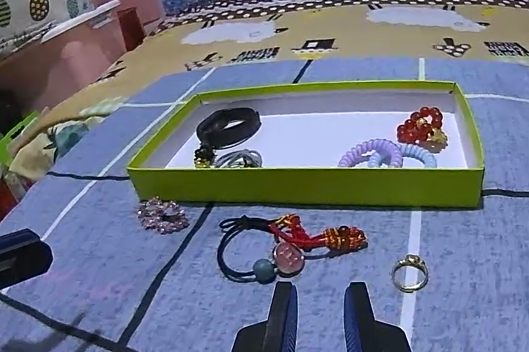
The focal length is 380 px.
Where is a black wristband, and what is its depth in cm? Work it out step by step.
Pixel: (214, 133)
Endpoints: (196, 135), (259, 119)
Span in pixels = √((259 − 196)² + (135 − 119)²) = 65 px
True span ≈ 6.4 cm
Distance = focal length × true span ÷ span in pixels = 380 × 6.4 ÷ 65 = 37.4 cm
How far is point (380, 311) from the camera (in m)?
0.199
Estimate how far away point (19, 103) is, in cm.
96.7
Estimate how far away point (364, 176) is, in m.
0.249
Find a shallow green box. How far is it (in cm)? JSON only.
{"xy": [446, 187], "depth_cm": 24.4}
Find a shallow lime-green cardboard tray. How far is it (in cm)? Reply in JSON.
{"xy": [252, 187], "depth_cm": 27.3}
